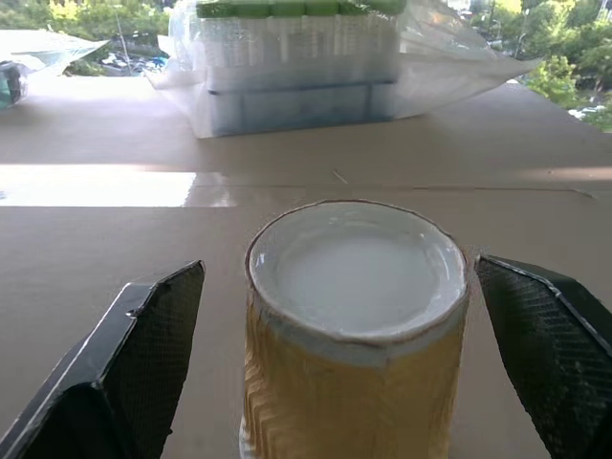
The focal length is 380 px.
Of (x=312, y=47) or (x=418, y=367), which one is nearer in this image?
(x=418, y=367)

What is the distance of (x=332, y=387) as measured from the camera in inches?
2.98

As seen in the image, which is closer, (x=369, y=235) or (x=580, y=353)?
(x=580, y=353)

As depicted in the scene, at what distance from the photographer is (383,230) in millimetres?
95

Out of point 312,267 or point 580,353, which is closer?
point 580,353

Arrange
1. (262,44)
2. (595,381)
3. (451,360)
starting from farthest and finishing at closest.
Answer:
(262,44) → (451,360) → (595,381)

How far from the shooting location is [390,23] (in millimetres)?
371

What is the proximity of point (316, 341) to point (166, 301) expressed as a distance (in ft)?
0.10

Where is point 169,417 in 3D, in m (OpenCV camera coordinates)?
(-0.026, 0.037, 0.074)

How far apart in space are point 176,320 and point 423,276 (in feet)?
0.18

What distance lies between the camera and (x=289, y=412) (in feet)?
0.27

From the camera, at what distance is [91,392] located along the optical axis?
0.06 meters

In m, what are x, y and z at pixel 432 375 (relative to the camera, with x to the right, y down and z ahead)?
(0.028, 0.031, 0.079)

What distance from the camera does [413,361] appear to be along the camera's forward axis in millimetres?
74

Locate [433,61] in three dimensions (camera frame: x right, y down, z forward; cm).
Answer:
(13.8, -17.4, 39.1)

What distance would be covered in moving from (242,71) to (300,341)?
333mm

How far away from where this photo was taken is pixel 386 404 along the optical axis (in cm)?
7.7

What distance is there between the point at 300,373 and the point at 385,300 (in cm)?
2.3

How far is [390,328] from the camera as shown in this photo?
71 millimetres

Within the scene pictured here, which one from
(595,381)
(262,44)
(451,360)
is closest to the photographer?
(595,381)

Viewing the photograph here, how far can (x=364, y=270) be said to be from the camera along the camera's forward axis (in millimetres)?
85

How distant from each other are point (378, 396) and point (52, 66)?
0.57m

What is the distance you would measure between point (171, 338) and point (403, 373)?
1.86 inches
